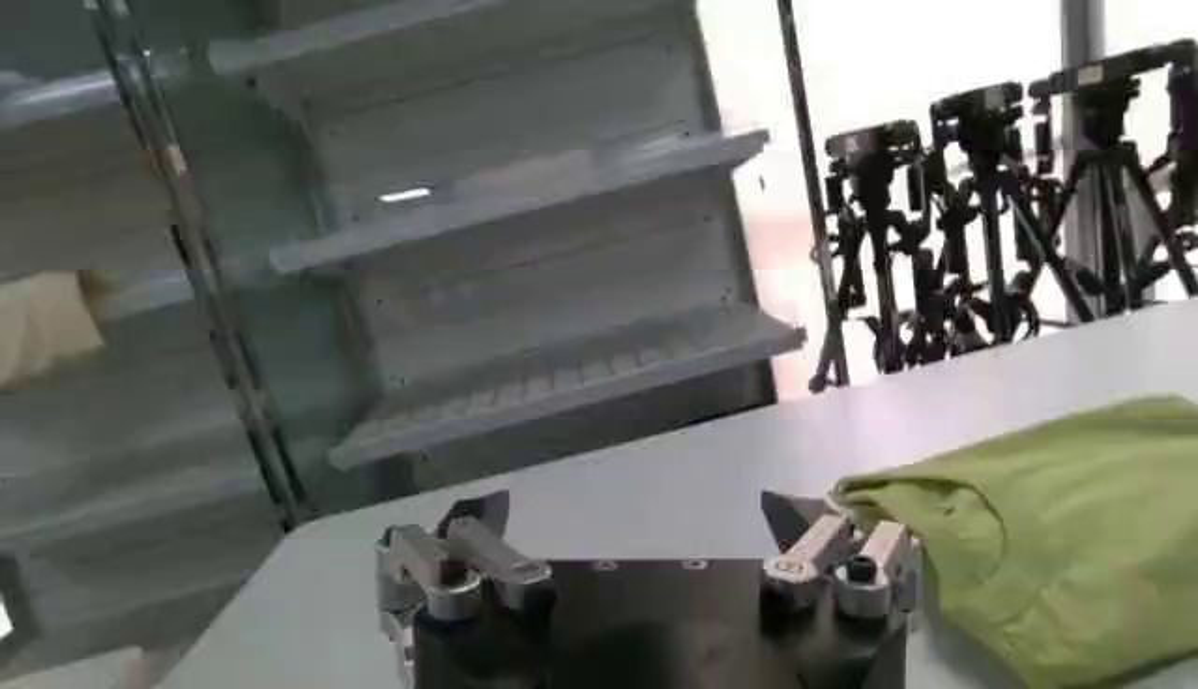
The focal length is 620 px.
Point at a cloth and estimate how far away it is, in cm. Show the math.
Location: (47, 326)
Opposite edges: (22, 279), (53, 368)
Size in pixels = √((53 − 22)² + (368 − 279)²) = 94 px
Actual size ≈ 15.1 cm
Depth = focal length × actual size ÷ size in pixels = 620 × 15.1 ÷ 94 = 99.6 cm
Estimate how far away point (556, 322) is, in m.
1.445
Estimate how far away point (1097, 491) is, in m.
0.351
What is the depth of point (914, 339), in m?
1.220
